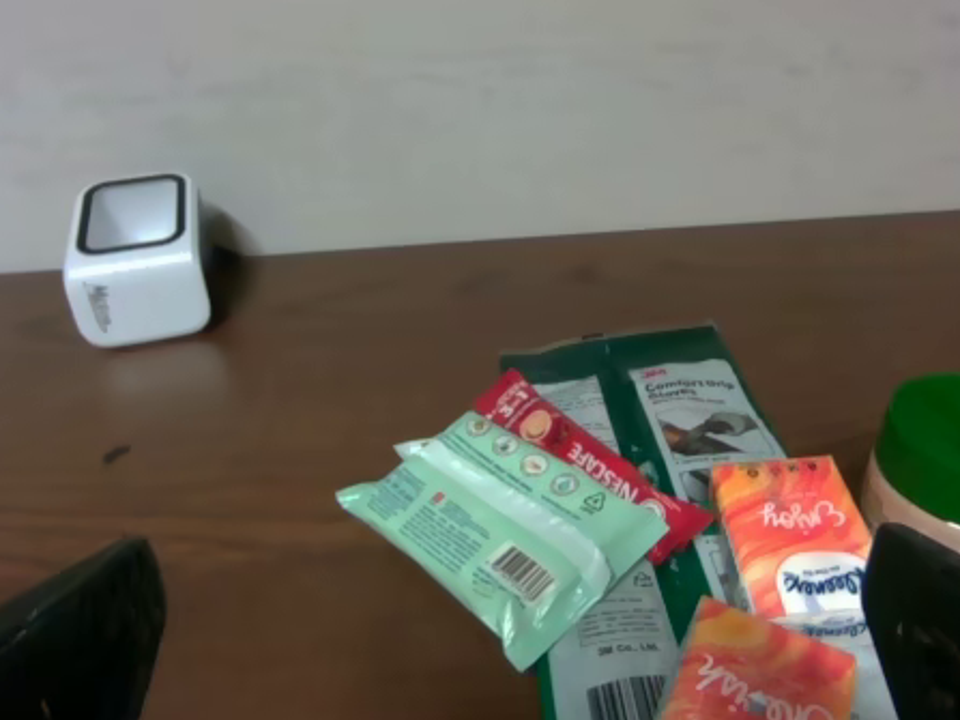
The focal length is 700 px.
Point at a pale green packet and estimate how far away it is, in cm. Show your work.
Pixel: (514, 527)
Edge pixels: (438, 580), (551, 459)
Apparent size = √((551 - 438)² + (580 - 459)²) = 166 px
Actual size ≈ 7.4 cm
Depth = focal length · actual size / apparent size = 700 · 7.4 / 166 = 31.2 cm
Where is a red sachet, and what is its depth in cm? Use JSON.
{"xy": [510, 405], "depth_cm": 38.2}
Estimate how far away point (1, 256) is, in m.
0.612
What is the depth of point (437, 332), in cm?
48.8
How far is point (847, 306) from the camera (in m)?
0.493
